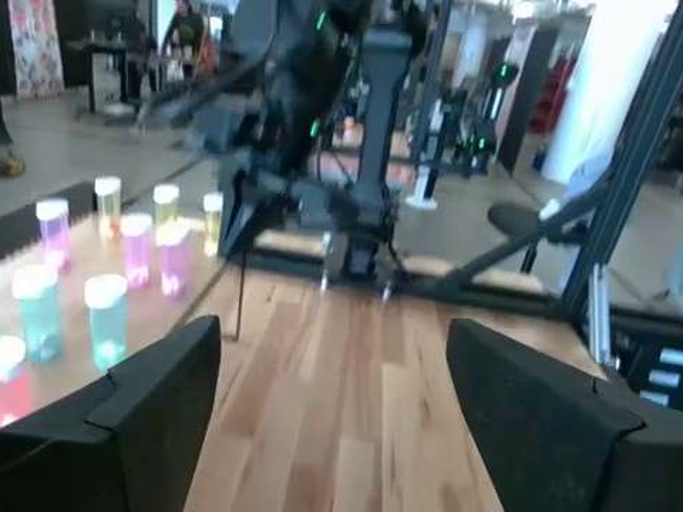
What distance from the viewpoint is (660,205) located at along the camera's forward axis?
5.245m

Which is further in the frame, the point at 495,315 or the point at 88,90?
the point at 88,90

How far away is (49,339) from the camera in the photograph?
301 mm

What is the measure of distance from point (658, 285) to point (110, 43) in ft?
19.408

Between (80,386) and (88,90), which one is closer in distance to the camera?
(80,386)

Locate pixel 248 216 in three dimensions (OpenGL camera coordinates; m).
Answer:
(-0.080, 0.033, -0.389)

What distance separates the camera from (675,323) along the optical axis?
0.811m

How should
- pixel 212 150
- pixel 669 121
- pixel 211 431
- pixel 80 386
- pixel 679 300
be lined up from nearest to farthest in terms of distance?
pixel 80 386 < pixel 212 150 < pixel 211 431 < pixel 669 121 < pixel 679 300

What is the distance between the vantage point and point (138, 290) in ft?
1.328

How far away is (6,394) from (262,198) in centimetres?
22.8

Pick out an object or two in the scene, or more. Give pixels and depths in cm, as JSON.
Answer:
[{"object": "bottle rows", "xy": [36, 307], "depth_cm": 28.6}]

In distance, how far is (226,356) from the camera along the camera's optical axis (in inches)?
22.51

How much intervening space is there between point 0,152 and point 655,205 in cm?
645.1

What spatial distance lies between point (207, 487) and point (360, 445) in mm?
160

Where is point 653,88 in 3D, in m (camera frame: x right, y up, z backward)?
(0.408, 0.219, -0.638)

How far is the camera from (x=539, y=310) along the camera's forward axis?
793mm

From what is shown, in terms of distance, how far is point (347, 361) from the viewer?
60.4 centimetres

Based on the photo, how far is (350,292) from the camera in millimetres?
783
